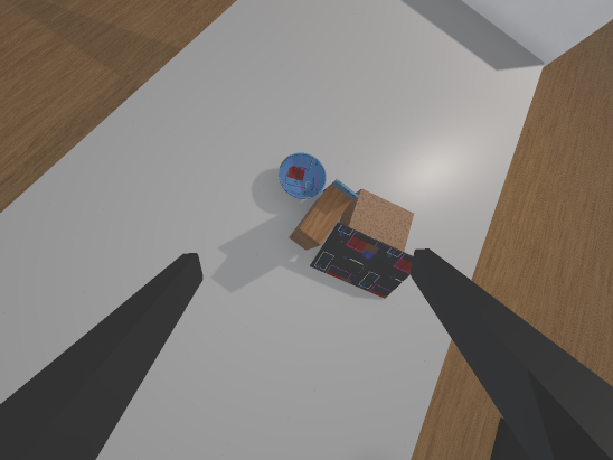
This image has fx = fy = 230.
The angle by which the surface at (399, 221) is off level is 0 degrees.
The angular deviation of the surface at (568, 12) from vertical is 0 degrees.
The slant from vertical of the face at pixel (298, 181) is 90 degrees.
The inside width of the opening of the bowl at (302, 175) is 9.2 centimetres.
